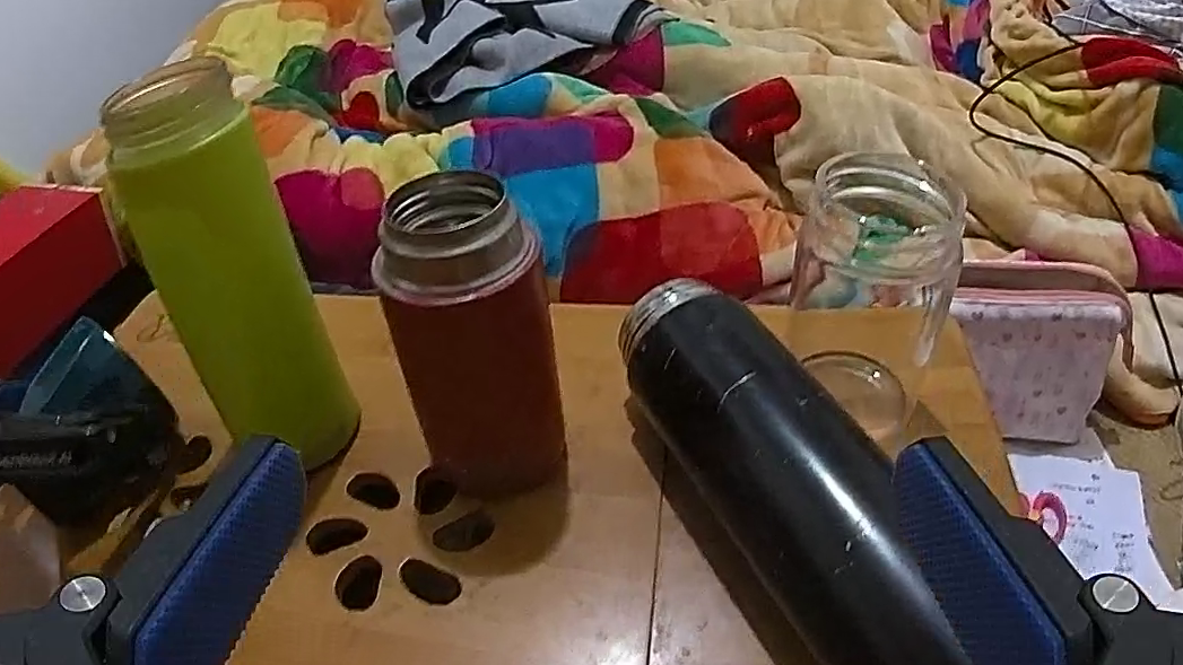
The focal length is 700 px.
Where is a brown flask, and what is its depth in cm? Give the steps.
Position in the image: (475, 338)
Endpoints: (397, 356), (549, 314)
Size in pixels = sqrt((549 - 397)^2 + (356 - 314)^2) = 158 px
Actual size: about 5.7 cm
Depth = focal length * actual size / size in pixels = 700 * 5.7 / 158 = 25.3 cm
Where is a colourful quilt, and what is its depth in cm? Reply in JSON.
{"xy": [723, 134], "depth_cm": 67.4}
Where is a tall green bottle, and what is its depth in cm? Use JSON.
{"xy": [226, 259], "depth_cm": 23.4}
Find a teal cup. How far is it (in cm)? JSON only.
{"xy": [79, 366], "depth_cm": 25.7}
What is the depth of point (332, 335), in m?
0.380
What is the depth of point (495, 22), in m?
0.803
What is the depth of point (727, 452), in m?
0.238
